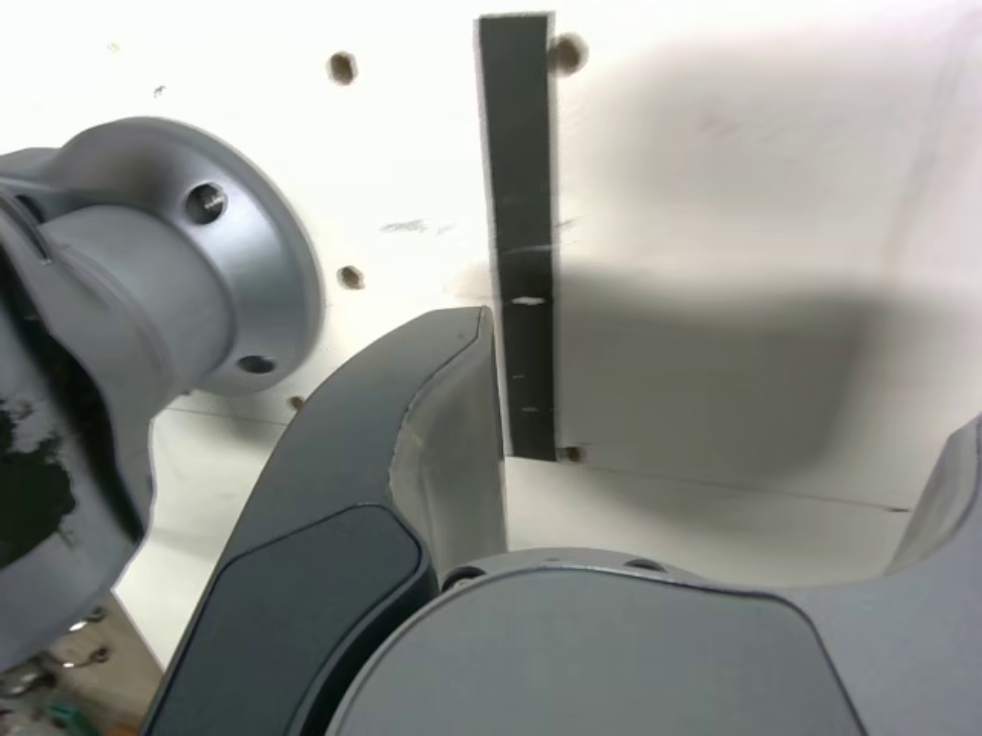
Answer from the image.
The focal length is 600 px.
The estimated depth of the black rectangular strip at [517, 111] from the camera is 164 millimetres.
